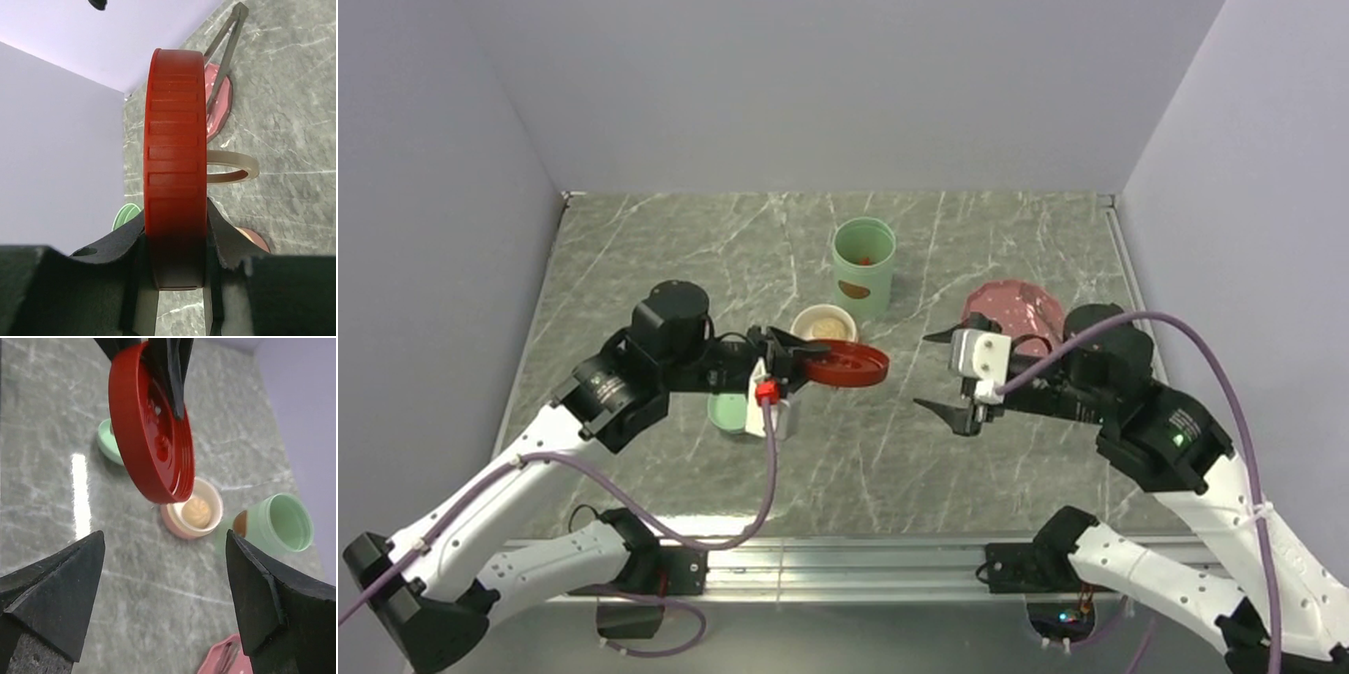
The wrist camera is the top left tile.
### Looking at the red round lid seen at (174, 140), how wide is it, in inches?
0.8in

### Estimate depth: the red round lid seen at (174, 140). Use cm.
9.0cm

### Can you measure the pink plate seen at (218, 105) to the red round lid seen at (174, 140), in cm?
49.9cm

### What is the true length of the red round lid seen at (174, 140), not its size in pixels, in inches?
3.7in

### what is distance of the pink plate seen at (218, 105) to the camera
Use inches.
22.4in

